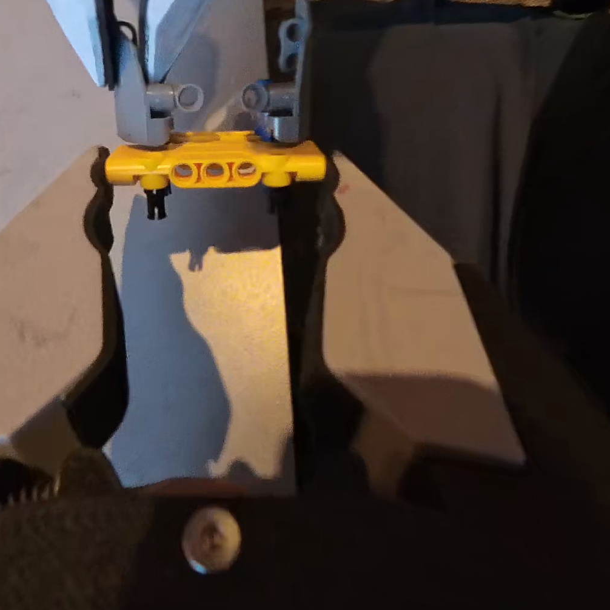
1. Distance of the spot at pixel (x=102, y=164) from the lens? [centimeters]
I'd estimate 11.0 centimeters.
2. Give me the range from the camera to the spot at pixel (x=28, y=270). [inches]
Approximately 3.2 inches.
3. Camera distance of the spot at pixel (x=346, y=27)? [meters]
It's roughly 0.273 meters from the lens.
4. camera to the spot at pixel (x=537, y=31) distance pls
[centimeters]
Roughly 27.1 centimeters from the viewpoint.
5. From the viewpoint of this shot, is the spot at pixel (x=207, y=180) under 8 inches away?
yes
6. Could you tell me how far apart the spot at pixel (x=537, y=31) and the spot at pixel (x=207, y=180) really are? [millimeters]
I get 247 millimeters.
